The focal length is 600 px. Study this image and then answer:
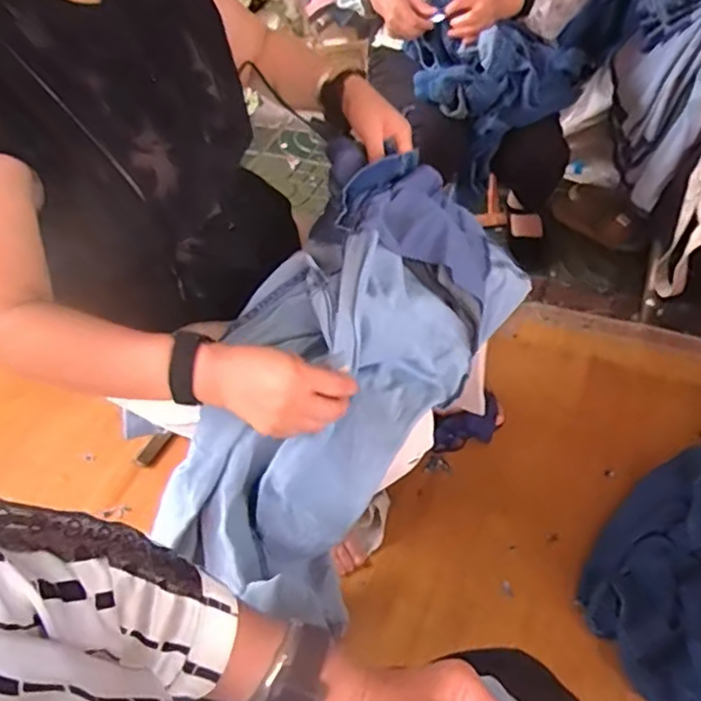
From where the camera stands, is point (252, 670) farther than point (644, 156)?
No

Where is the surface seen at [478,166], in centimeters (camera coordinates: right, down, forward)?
(24.2, -34.7, 113.6)

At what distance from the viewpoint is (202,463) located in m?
0.666

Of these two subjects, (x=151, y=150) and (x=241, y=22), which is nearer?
(x=151, y=150)

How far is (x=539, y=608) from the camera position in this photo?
91.0cm

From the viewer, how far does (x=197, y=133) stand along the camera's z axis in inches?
28.52

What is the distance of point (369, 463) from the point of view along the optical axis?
0.637 m

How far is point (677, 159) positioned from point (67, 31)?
3.263 feet

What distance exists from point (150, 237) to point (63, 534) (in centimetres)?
45.4

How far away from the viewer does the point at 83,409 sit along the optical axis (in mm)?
1222

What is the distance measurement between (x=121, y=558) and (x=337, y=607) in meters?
0.627

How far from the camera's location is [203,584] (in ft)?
1.404

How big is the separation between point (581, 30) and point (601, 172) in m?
0.346

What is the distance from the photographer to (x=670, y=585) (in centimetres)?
85.9

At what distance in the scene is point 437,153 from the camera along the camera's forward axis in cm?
114.3

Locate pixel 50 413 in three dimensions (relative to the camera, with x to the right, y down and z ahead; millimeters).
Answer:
(-628, 132, 1264)

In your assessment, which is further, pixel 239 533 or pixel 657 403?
pixel 657 403

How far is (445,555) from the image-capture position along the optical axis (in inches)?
38.46

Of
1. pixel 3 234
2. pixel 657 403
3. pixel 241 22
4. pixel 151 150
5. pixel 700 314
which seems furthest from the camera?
pixel 700 314

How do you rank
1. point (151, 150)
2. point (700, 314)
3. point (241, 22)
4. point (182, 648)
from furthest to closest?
point (700, 314) > point (241, 22) > point (151, 150) > point (182, 648)

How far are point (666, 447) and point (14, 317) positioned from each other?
1008 mm

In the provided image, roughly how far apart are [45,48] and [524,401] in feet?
3.098

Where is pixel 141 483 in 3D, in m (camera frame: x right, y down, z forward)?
(-0.413, 0.262, 1.190)
